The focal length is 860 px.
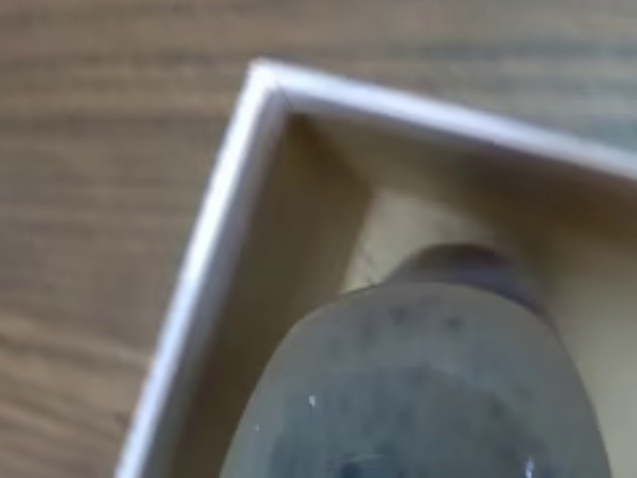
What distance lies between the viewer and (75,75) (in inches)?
10.16

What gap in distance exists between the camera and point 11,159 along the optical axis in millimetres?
260

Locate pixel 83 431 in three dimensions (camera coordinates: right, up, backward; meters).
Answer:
(-0.064, -0.054, -0.244)

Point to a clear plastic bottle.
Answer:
(416, 410)

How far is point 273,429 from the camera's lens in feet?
0.317

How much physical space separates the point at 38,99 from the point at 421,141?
0.508 feet

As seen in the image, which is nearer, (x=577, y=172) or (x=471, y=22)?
(x=577, y=172)

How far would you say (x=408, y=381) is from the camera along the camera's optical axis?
0.094 meters

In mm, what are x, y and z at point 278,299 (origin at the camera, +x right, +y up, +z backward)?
(-7, -12, -172)

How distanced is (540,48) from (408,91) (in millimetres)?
37

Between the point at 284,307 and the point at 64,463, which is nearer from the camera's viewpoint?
the point at 284,307

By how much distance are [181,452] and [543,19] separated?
153 millimetres

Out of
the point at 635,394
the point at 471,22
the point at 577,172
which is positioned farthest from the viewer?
the point at 471,22

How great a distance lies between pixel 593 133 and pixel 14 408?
0.177 meters

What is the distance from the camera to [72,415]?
24.6cm

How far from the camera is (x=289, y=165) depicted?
15.5 cm

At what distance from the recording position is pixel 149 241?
0.809 feet

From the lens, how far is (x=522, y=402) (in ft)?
0.305
